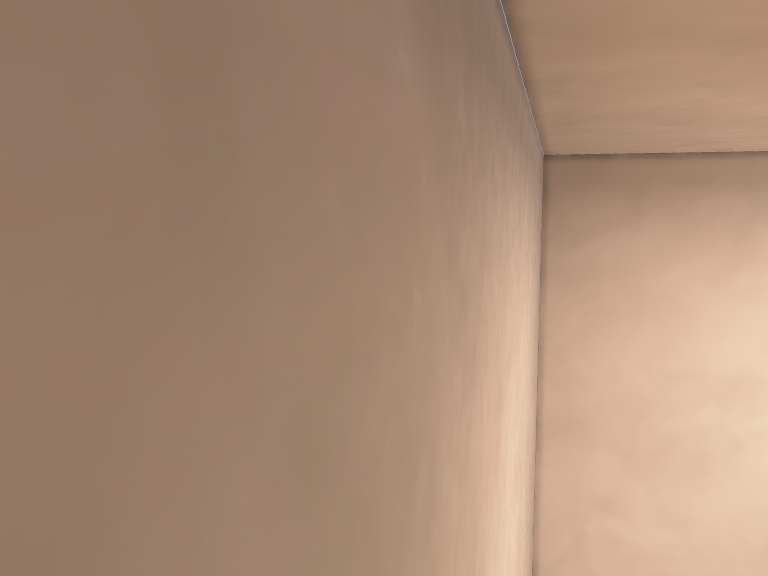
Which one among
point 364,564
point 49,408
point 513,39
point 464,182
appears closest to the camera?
point 49,408

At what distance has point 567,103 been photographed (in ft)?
6.845

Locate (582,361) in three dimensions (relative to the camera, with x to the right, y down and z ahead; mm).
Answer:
(1043, 386, 3680)

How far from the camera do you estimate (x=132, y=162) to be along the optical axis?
180 mm

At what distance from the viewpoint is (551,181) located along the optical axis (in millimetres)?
3639

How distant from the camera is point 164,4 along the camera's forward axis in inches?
7.58

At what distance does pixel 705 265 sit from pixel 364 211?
349.5 cm

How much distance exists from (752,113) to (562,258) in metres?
1.487

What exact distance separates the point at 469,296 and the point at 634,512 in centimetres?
329.3

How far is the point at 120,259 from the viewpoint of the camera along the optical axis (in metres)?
0.177

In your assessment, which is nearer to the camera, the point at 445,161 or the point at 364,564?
the point at 364,564

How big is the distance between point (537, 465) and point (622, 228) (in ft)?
4.391

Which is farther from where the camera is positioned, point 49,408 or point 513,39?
point 513,39

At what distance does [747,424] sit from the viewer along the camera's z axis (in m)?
3.509

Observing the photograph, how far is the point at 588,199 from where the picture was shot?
11.816 feet

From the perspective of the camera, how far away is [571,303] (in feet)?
12.034

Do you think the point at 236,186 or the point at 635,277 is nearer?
the point at 236,186

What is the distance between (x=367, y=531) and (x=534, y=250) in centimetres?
249.8

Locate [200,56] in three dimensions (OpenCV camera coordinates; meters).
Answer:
(-0.056, -0.070, 0.212)

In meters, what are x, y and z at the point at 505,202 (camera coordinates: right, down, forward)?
(0.233, -0.164, 1.342)

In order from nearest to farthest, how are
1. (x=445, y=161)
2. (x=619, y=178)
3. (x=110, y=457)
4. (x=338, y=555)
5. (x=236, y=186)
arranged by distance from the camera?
1. (x=110, y=457)
2. (x=236, y=186)
3. (x=338, y=555)
4. (x=445, y=161)
5. (x=619, y=178)

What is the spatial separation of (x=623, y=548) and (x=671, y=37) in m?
3.097

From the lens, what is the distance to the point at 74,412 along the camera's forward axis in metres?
0.161
